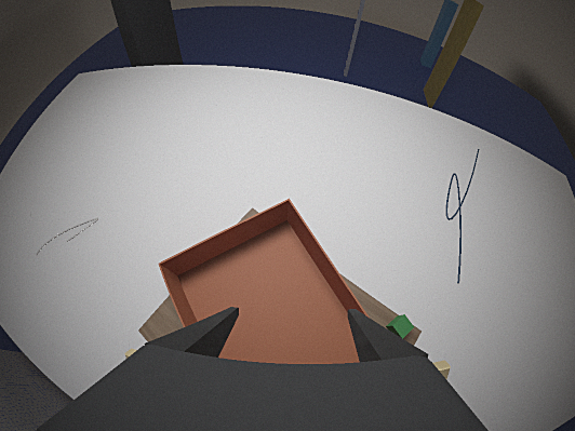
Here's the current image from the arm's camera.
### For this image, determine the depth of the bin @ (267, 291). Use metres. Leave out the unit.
0.33

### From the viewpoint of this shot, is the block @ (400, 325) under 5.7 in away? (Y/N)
N

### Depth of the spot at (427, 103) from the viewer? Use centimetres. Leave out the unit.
206

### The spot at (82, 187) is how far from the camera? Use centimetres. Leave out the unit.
40

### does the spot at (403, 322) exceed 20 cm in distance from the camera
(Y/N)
Y

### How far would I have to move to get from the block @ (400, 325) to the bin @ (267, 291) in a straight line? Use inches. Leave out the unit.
7

